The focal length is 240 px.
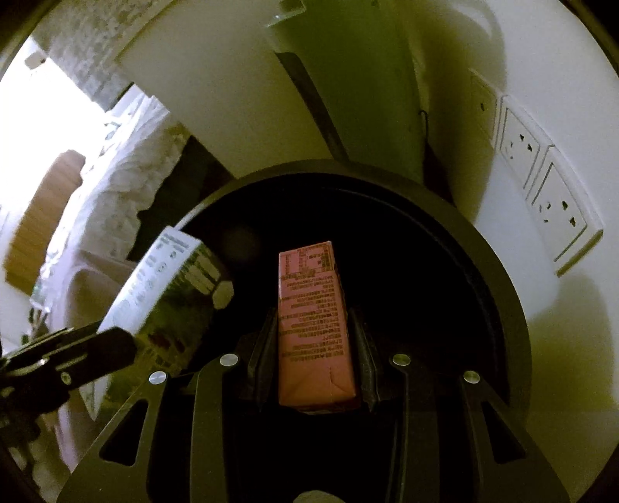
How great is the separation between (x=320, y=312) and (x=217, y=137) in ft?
1.98

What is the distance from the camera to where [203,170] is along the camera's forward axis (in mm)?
893

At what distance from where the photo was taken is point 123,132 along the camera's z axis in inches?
48.72

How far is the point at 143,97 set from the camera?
117.6cm

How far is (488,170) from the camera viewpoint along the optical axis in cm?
26.6

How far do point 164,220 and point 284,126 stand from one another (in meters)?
0.50

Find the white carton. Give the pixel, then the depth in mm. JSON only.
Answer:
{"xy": [170, 294], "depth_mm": 109}

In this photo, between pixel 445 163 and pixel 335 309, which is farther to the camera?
pixel 445 163

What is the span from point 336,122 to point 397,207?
0.26 meters

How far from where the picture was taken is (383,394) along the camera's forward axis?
0.06 metres

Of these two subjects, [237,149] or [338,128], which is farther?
[237,149]

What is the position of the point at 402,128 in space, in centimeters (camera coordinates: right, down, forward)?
(14.8, -21.1, 32.8)

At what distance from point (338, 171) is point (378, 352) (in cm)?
10.1

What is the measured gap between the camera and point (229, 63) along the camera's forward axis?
13.73 inches

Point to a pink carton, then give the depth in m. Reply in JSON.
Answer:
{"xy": [313, 321], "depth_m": 0.102}

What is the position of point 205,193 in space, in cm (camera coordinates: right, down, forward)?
(-44.2, -26.9, 90.6)

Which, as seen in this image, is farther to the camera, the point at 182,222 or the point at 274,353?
the point at 182,222

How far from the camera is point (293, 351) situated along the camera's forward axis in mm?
95

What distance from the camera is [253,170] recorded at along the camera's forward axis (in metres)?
0.66
